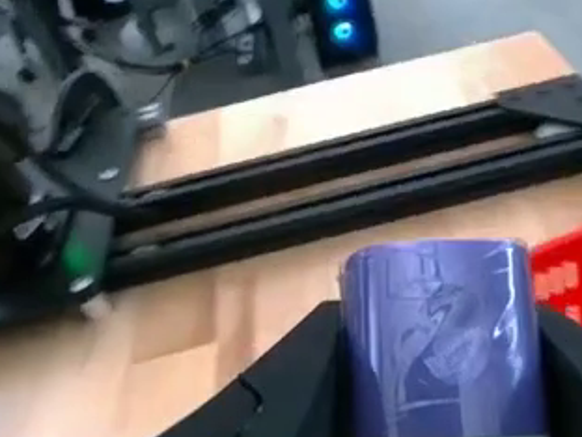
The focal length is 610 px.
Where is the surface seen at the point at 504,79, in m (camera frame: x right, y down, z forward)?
(0.165, -0.108, 0.450)

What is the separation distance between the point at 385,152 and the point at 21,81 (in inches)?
110.25

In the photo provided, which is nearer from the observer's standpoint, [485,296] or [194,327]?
[485,296]

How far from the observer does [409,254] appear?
0.085m

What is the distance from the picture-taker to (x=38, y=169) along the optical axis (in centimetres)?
37.0

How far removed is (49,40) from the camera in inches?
63.77

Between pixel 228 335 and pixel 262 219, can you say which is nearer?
pixel 228 335

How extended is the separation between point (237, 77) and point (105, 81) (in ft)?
5.282

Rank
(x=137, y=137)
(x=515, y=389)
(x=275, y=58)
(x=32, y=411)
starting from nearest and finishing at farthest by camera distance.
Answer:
(x=515, y=389) < (x=32, y=411) < (x=137, y=137) < (x=275, y=58)

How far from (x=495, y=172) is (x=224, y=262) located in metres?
0.169

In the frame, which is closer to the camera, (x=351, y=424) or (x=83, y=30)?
(x=351, y=424)

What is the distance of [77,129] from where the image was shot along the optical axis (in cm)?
48.2

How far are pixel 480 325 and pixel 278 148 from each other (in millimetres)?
380

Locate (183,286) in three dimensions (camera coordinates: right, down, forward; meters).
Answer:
(-0.061, 0.040, 0.367)

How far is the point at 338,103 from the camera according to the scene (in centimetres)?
47.7

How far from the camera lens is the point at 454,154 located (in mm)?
387

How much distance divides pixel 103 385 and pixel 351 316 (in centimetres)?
26.9

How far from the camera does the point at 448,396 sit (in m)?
0.078

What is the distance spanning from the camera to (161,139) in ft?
1.650

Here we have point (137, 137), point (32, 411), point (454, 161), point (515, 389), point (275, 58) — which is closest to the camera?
point (515, 389)

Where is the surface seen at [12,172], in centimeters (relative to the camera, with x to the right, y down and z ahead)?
(-14.3, -2.4, 34.2)

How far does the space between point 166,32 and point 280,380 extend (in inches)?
102.33

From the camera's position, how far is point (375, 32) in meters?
2.165
